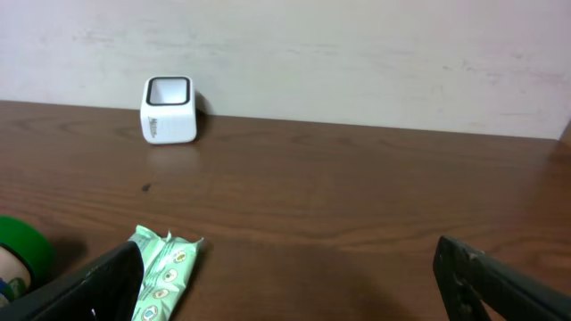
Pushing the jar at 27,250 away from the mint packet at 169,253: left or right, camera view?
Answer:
Left
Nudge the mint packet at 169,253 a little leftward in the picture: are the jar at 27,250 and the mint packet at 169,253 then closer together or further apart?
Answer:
Closer together
